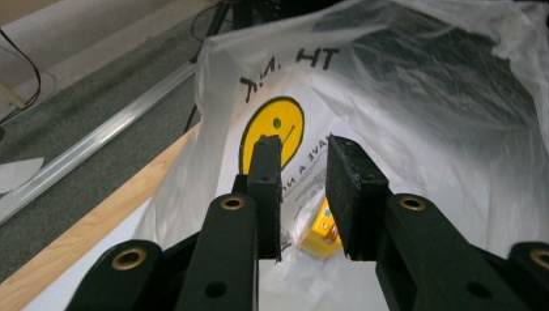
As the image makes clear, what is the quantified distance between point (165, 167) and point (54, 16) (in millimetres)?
1752

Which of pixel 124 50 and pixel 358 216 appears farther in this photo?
pixel 124 50

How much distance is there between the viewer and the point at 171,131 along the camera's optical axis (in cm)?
128.0

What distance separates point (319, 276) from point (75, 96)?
1457mm

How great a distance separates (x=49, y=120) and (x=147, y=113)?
16.69 inches

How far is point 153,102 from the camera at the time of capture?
53.01 inches

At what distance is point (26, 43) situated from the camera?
1.481 meters

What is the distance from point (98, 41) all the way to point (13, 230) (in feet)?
3.373

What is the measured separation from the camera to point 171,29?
1.618 m

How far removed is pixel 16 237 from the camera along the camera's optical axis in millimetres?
1017

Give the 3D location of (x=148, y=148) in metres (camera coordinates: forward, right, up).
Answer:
(1.229, -0.550, 0.031)

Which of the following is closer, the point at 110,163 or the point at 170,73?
the point at 110,163

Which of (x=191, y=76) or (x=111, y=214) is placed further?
(x=191, y=76)

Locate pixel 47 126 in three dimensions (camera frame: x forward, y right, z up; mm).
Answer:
(1247, -1010, 131)

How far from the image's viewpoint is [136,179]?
1.516 feet

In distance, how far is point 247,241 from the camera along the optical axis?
0.061 metres

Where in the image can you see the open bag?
(416, 130)

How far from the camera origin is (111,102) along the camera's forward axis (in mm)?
1332
